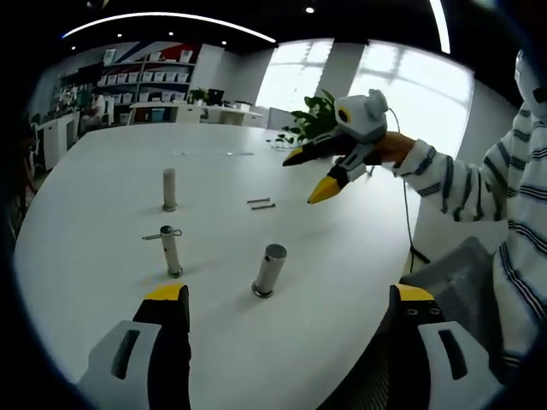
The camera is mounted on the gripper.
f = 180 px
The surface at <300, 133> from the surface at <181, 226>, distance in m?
0.719 m
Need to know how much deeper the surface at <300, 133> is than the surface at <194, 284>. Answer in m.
0.634 m
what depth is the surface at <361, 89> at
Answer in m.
2.085 m
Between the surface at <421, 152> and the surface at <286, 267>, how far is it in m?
0.279 m
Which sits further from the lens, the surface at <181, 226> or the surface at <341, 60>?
the surface at <341, 60>
